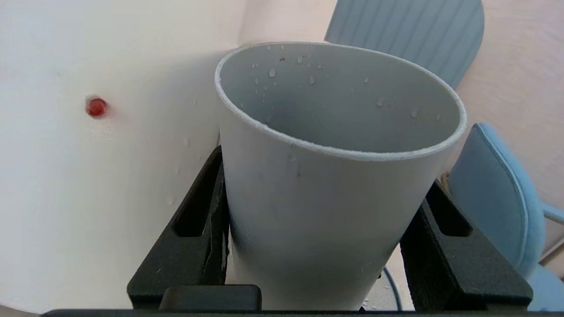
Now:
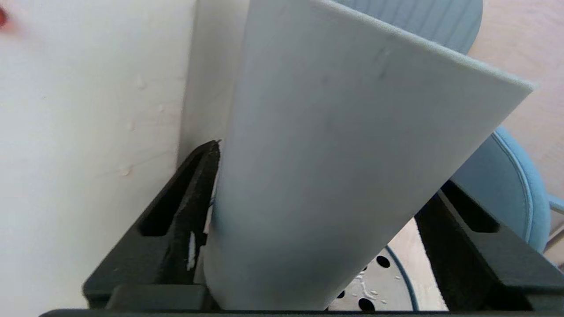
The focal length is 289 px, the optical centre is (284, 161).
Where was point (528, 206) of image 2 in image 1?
[523, 220]
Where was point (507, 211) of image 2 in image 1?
[504, 224]
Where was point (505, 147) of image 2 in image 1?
[503, 161]
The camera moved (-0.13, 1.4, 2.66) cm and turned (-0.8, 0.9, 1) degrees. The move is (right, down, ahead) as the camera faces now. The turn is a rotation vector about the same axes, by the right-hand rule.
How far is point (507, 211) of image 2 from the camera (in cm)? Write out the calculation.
In image 1: (504, 224)
Lens distortion: small
Corrected for the turn = (504, 224) rotated by (0.8, -0.9, -1) degrees = (497, 215)
Disparity in x = 497 - 507 = -10 px
Pixels from centre = 497 - 284 = 213 px
Depth = (focal length * move right - pixels from centre * move ahead) / disparity = (289 * (-0.13) - 213 * 2.66) / (-10) = (-37.57 - 566.58) / (-10) = -604.15 / (-10) = 60.4 cm
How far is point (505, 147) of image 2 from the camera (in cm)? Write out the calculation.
In image 1: (503, 161)
Lens distortion: small
Corrected for the turn = (503, 161) rotated by (0.8, -0.9, -1) degrees = (496, 153)
Disparity in x = 496 - 505 = -9 px, too small to triangulate
Estimated depth ~ 67.1 cm
